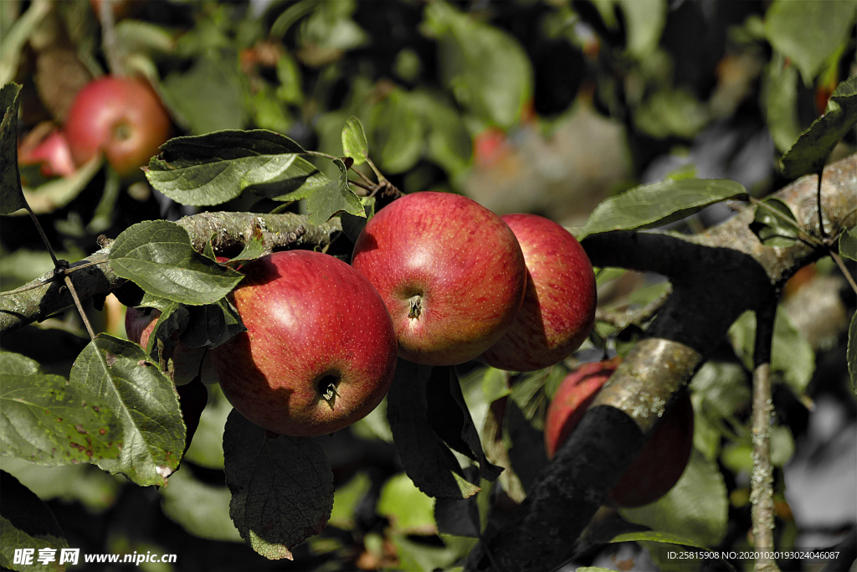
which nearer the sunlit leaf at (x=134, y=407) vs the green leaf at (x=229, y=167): the sunlit leaf
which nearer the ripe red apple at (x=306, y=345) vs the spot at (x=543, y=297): the ripe red apple at (x=306, y=345)
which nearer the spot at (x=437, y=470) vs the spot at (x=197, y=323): the spot at (x=197, y=323)
